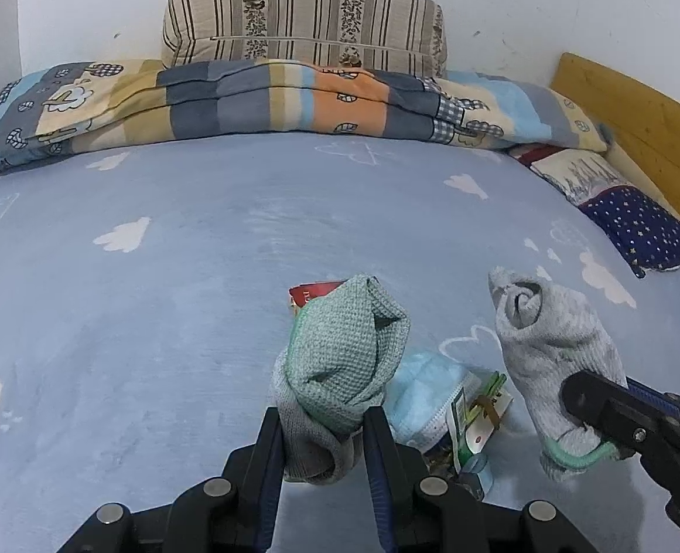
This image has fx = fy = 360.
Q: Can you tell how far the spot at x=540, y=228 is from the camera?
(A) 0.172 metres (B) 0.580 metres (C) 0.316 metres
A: (B) 0.580 metres
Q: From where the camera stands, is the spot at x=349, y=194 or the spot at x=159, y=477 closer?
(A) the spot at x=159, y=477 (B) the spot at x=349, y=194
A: (A) the spot at x=159, y=477
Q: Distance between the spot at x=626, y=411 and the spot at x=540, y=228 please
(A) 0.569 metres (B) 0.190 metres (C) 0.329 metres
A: (A) 0.569 metres
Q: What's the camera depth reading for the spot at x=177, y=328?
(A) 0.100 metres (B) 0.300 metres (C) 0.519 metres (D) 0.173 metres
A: (B) 0.300 metres
